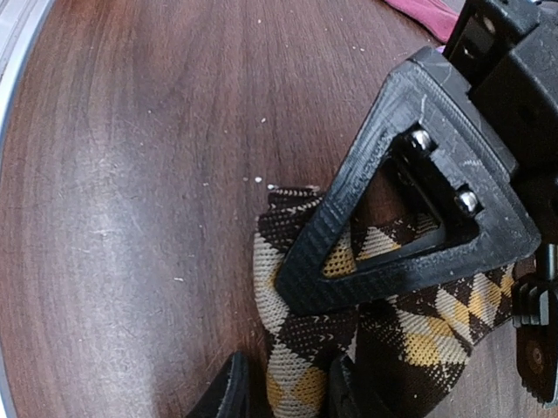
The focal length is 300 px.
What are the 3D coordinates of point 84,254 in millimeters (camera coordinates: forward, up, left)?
(93, -18, 75)

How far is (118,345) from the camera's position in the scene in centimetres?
8.8

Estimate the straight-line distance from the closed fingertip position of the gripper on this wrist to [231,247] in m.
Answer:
0.048

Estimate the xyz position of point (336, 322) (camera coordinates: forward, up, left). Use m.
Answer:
(0.088, -0.037, -0.017)

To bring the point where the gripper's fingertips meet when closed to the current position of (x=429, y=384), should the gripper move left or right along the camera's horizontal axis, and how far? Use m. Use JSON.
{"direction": "right", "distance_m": 0.050}

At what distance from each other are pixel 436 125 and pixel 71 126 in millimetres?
139

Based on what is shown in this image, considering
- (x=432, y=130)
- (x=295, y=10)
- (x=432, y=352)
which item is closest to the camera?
(x=432, y=130)

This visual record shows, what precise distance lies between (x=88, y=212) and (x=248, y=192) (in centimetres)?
6.5

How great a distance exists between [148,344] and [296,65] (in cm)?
14.4

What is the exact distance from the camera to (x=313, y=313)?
0.088 metres

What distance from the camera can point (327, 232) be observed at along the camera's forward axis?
0.086m

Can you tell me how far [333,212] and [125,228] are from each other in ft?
0.249

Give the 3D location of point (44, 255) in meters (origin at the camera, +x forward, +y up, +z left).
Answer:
(0.088, -0.019, 0.093)

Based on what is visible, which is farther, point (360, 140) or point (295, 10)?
point (295, 10)

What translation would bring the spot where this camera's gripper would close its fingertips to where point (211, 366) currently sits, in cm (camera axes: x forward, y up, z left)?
(0.3, -0.3, 2.8)

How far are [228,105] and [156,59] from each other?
0.046 metres

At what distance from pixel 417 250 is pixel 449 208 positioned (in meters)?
0.018

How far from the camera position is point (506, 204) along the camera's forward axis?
0.062m

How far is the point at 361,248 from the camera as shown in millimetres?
112

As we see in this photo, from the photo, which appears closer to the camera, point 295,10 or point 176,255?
point 176,255

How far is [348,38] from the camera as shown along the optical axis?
160 mm

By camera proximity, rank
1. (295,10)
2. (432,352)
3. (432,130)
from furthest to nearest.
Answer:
(295,10), (432,352), (432,130)

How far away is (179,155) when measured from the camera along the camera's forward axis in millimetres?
113

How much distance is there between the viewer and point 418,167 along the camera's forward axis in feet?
0.270

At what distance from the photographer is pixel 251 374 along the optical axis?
0.320ft

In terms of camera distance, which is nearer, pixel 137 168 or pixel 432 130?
pixel 432 130

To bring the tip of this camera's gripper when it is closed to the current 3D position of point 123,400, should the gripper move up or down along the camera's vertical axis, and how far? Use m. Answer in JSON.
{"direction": "down", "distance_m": 0.017}
